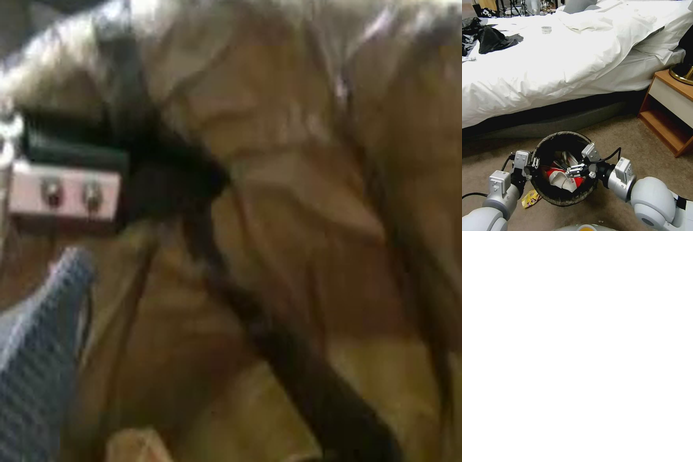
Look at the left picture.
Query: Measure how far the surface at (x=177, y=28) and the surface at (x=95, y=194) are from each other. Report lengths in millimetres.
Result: 48
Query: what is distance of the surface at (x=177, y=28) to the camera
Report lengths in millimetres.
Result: 168
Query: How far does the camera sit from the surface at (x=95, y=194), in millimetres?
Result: 203
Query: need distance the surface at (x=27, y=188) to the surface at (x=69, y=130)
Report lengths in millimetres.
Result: 14
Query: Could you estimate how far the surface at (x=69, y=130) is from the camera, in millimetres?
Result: 194
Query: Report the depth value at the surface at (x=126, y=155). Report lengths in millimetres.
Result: 202
